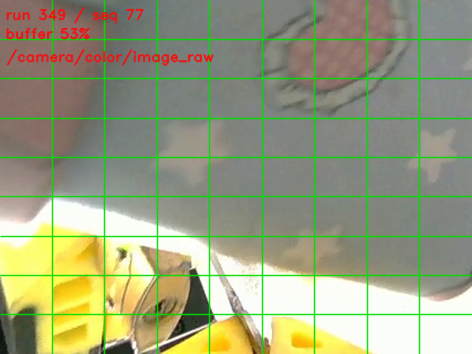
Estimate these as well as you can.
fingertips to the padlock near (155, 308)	0.03 m.
